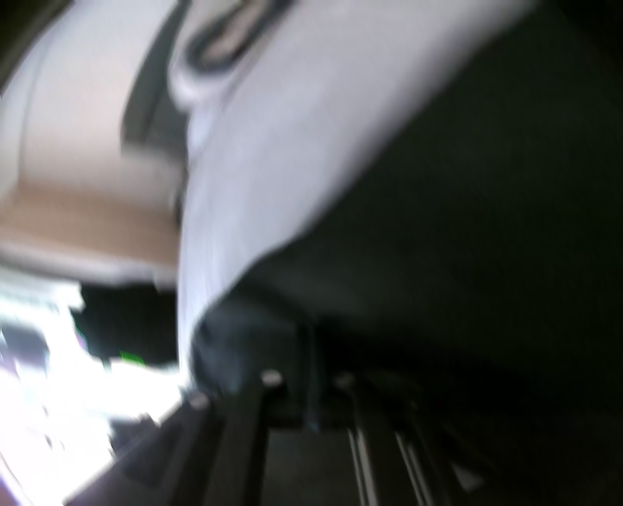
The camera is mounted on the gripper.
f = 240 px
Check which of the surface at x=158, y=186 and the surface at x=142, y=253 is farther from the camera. the surface at x=158, y=186
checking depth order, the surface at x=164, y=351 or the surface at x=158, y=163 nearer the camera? the surface at x=164, y=351
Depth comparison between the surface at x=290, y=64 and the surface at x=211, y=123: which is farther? the surface at x=211, y=123
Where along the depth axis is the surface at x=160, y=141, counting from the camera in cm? around 139 centimeters
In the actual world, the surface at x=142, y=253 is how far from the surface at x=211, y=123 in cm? around 107 centimeters
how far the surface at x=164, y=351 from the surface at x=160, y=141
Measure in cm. around 152 centimeters
